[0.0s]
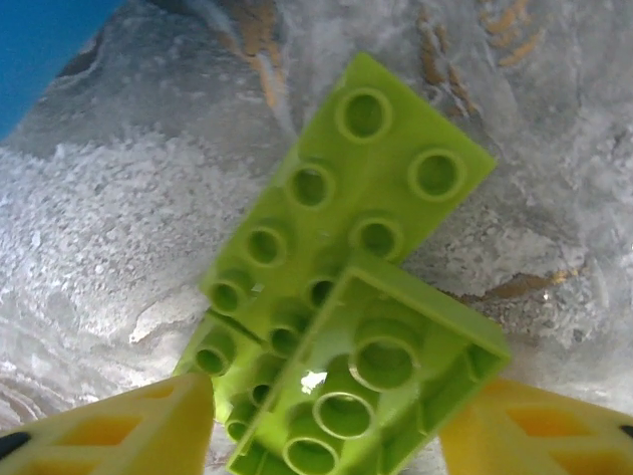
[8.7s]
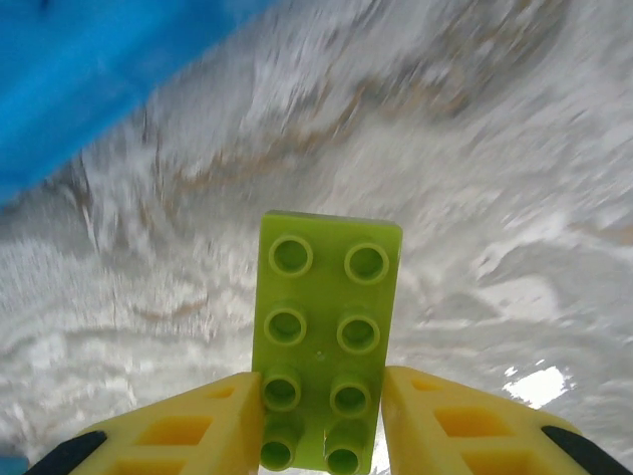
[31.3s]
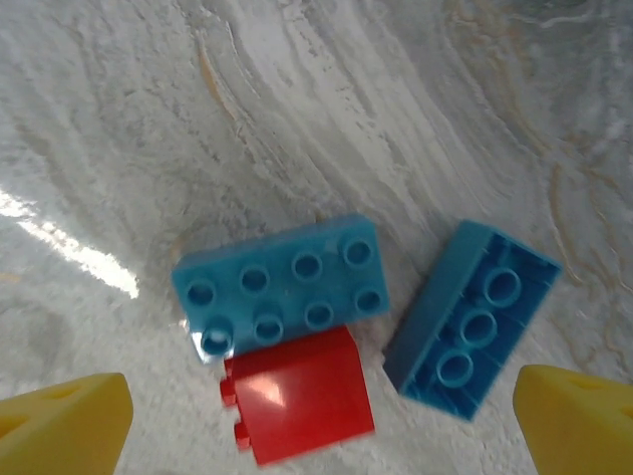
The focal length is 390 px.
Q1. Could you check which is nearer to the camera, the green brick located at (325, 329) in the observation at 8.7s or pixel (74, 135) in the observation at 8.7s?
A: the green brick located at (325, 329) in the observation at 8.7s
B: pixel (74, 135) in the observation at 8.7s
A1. A

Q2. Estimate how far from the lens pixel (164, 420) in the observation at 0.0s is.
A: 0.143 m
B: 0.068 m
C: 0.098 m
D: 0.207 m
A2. B

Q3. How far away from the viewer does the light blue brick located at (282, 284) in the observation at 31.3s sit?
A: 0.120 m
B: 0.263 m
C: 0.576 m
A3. A

